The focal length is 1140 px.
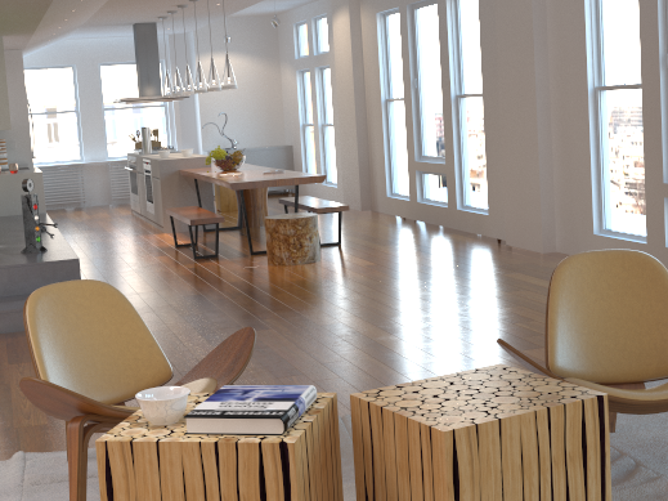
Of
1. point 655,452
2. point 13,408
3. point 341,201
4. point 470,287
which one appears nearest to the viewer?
point 655,452

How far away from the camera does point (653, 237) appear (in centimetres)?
812

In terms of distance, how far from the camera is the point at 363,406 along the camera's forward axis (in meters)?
3.28

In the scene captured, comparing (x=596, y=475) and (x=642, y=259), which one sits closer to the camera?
(x=596, y=475)

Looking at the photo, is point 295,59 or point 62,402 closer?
point 62,402

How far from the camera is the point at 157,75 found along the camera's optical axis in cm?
1484

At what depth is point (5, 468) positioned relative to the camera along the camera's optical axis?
179 inches

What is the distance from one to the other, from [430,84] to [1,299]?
5.67m

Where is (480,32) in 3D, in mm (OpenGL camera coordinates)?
(1350, 2004, -10491)

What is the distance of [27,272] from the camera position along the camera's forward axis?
8024 millimetres

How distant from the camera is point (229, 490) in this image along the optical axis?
9.73 ft

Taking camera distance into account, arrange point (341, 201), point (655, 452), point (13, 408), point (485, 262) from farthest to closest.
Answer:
1. point (341, 201)
2. point (485, 262)
3. point (13, 408)
4. point (655, 452)

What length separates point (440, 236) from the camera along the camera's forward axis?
36.2 feet

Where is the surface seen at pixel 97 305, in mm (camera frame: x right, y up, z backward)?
(-929, -216, -4465)

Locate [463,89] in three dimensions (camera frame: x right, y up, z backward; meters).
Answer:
(1.28, 1.59, -11.27)

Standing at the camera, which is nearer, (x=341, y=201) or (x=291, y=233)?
(x=291, y=233)

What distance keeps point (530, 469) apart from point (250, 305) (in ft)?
16.2

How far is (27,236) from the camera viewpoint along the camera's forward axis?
8651mm

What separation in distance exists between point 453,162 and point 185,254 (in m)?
2.81

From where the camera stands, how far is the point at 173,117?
17.6m

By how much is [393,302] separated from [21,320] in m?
2.46

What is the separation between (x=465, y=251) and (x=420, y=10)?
3.35m

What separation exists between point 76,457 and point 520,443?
5.15ft
